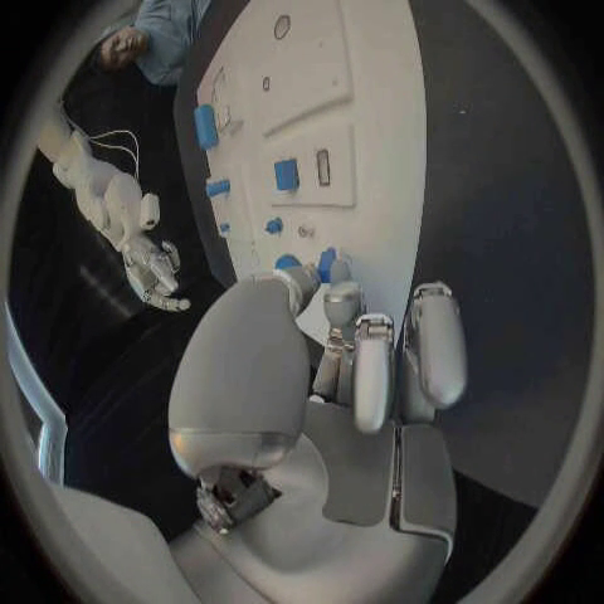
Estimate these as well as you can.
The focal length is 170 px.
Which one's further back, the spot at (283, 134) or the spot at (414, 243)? the spot at (283, 134)
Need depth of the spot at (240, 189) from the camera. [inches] 8.6 inches
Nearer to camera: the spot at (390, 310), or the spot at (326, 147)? the spot at (326, 147)
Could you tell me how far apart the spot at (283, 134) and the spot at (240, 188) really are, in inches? 4.3 inches
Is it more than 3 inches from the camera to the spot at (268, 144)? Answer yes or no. yes
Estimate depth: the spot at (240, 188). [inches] 8.6 inches
